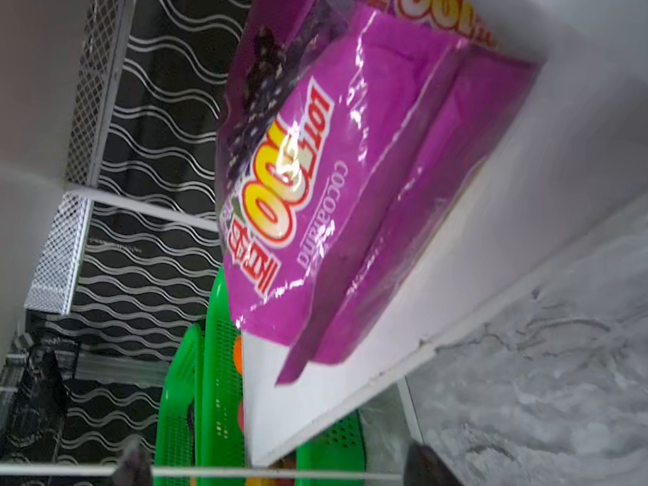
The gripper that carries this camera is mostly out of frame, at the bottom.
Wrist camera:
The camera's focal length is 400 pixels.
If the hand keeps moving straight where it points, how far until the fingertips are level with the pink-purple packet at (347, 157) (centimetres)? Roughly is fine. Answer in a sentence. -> The fingertips would draw even with the pink-purple packet at (347, 157) after a forward move of 6 centimetres.
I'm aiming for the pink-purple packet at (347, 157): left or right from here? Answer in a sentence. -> Measured against the claw, the pink-purple packet at (347, 157) lies right.
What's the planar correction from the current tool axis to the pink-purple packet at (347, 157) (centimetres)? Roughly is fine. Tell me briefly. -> Move the gripper 2 centimetres right and 5 centimetres up.
